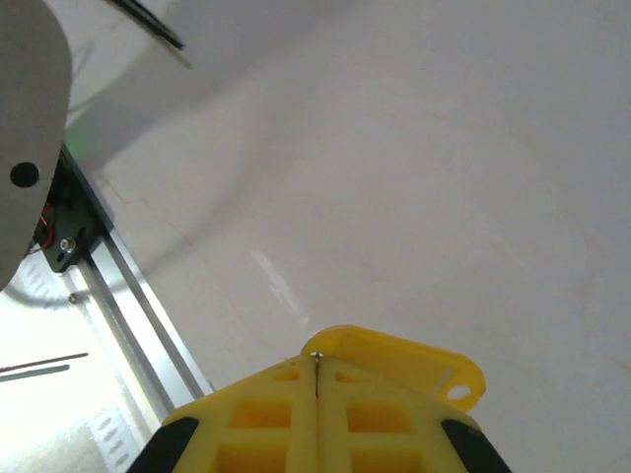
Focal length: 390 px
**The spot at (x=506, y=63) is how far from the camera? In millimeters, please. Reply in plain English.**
In this image, the depth of the spot at (x=506, y=63) is roughly 234 mm.

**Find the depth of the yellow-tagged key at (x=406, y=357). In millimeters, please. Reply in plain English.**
Relative to the camera, the yellow-tagged key at (x=406, y=357) sits at a depth of 93 mm.

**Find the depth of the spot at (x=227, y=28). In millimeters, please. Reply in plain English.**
The spot at (x=227, y=28) appears at a camera distance of 322 mm.

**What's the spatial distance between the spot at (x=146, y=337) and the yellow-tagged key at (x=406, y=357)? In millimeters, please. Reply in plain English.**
As the crow flies, the spot at (x=146, y=337) to the yellow-tagged key at (x=406, y=357) is 286 mm.

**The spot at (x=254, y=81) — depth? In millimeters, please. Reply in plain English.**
Relative to the camera, the spot at (x=254, y=81) sits at a depth of 306 mm.

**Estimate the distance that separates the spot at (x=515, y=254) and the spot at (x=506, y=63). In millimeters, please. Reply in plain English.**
Taking depth into account, the spot at (x=515, y=254) and the spot at (x=506, y=63) are 117 mm apart.

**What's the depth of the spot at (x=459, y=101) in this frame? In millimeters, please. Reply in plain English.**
The camera sees the spot at (x=459, y=101) at a depth of 243 mm.

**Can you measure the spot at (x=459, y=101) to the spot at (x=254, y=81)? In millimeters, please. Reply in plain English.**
The direct distance between the spot at (x=459, y=101) and the spot at (x=254, y=81) works out to 157 mm.

